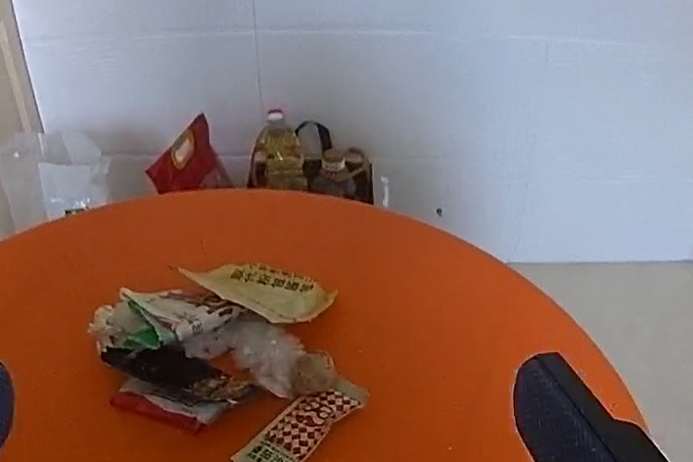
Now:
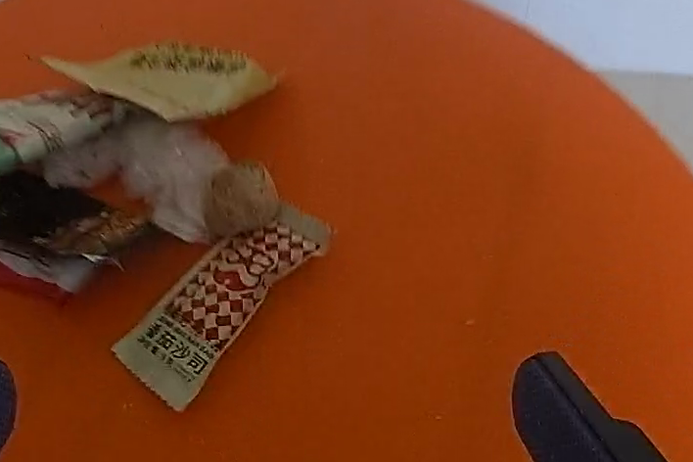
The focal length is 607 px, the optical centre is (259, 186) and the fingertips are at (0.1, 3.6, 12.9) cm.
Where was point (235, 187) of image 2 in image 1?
[311, 366]
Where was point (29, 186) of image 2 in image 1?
[172, 355]
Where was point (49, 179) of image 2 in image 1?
[187, 352]
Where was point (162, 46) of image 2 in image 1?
[254, 267]
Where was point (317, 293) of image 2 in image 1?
[360, 428]
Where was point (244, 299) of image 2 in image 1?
[315, 431]
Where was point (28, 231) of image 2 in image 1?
[177, 383]
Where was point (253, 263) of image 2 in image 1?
[320, 411]
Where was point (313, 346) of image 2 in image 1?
[356, 459]
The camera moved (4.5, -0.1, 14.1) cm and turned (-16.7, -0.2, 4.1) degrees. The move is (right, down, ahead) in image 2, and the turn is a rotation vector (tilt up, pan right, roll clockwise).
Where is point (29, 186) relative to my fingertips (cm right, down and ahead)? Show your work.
Same point in image 1: (172, 355)
Lens distortion: small
Corrected for the turn = (172, 355) rotated by (16.7, 0.2, -4.1) degrees = (183, 179)
Parallax in x = 183 − 29 = 154 px
Pixels from centre = 183 − 259 = -76 px
Depth = (focal length × move right − pixels from centre × move ahead) / parallax = (607 × 4.5 − (-76) × 14.1) / 154 = (2731.5 − (-1071.6)) / 154 = 3803.1 / 154 = 24.7 cm
Right of the camera ≈ -9.8 cm
Down from the camera ≈ 0.0 cm
From the fingertips = (right, down, depth) − fingertips = (-9.8, 0.0, 24.7) − (0.1, 3.6, 12.9) = (-9.9, -3.6, 11.8) cm
If I closed now, would that point be between the fingertips? no
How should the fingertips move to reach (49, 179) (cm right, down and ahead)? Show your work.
Same point in image 1: (187, 352)
Lens distortion: small
Corrected for the turn = (187, 352) rotated by (16.7, 0.2, -4.1) degrees = (197, 176)
Parallax in x = 197 − 49 = 148 px
Pixels from centre = 197 − 259 = -62 px
Depth = (focal length × move right − pixels from centre × move ahead) / parallax = (607 × 4.5 − (-62) × 14.1) / 148 = (2731.5 − (-874.2)) / 148 = 3605.7 / 148 = 24.4 cm
Right of the camera ≈ -8.8 cm
Down from the camera ≈ -0.3 cm
From the fingertips = (right, down, depth) − fingertips = (-8.8, -0.3, 24.4) − (0.1, 3.6, 12.9) = (-8.9, -3.9, 11.5) cm
If I closed now, would that point be between the fingertips? no
